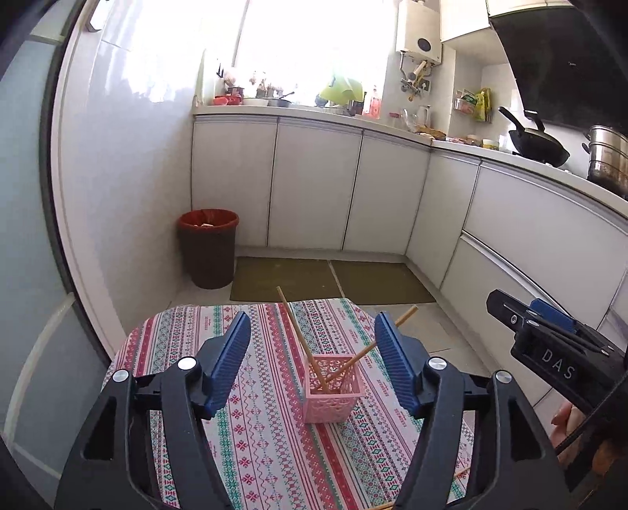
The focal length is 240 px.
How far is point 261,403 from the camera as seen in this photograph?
34.0cm

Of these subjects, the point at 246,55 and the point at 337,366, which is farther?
the point at 246,55

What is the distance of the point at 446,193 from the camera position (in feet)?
3.34

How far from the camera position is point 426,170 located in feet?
3.80

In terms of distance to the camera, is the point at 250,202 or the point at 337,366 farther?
the point at 250,202

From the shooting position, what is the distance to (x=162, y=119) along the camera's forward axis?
1.922ft

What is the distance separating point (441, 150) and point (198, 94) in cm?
120.0

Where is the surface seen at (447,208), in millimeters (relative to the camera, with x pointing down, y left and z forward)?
(-227, -633, 1010)

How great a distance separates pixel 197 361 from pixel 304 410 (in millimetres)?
302

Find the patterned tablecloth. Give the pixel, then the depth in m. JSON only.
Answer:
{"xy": [259, 439], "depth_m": 0.278}

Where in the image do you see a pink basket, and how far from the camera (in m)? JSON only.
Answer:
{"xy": [333, 397], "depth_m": 0.271}

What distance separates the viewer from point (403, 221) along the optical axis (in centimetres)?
128.5

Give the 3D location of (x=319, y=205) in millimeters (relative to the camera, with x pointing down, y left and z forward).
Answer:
(-252, -28, 1179)

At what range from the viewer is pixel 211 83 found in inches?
36.39

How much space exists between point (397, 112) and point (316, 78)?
627mm

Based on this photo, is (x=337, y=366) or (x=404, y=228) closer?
(x=337, y=366)

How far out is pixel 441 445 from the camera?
0.146 ft

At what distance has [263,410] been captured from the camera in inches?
12.90

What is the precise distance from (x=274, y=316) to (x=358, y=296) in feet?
2.14
